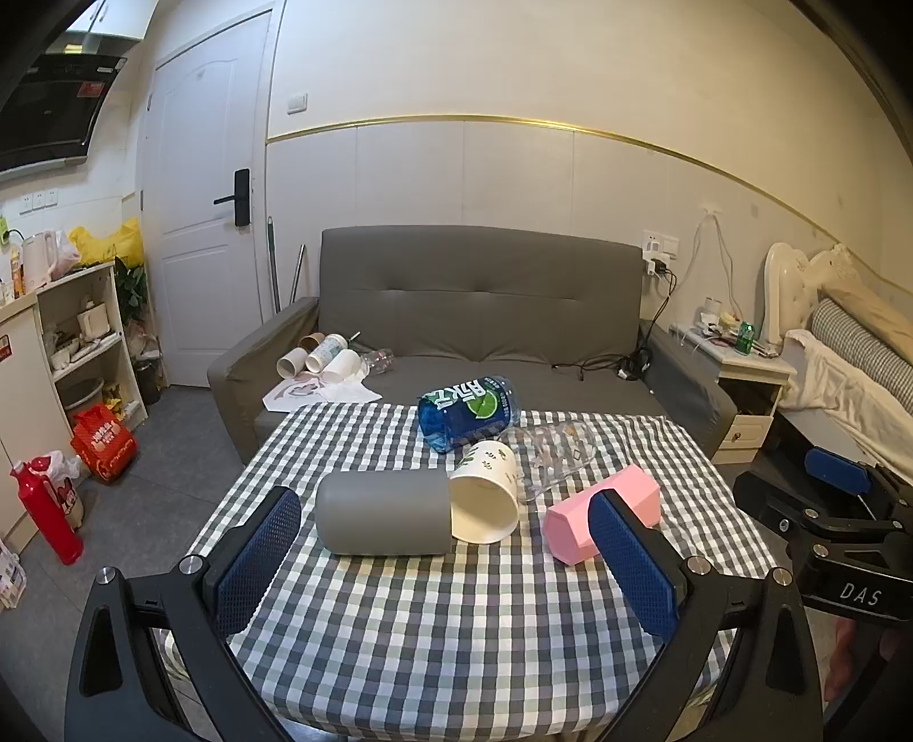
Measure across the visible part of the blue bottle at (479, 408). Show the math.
Real size ≈ 11.5 cm
Opposite edges: (419, 429), (512, 397)
Apparent size = √((512 − 419)² + (429 − 397)²) = 98 px
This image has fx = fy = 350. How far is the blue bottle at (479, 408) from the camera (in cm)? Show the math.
Distance = focal length × real size / apparent size = 350 × 11.5 / 98 = 41.1 cm
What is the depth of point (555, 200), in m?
1.08
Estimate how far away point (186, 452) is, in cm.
113.7
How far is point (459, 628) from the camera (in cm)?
21.0
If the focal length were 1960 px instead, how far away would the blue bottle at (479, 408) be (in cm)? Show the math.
Distance = focal length × real size / apparent size = 1960 × 11.5 / 98 = 230.0 cm
